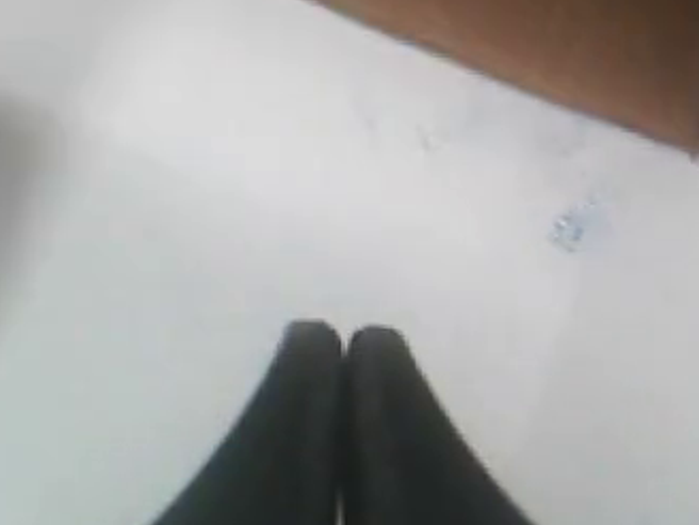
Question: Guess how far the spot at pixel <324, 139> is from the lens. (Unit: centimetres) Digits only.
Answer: 18.8

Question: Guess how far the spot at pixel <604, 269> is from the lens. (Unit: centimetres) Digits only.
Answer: 18.6

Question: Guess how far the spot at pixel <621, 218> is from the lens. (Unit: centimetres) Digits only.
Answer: 18.7

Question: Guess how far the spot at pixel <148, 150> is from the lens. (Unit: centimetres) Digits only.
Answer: 18.7

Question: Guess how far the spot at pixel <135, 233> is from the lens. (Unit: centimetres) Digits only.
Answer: 18.6

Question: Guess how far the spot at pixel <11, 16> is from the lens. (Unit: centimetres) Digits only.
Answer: 18.9

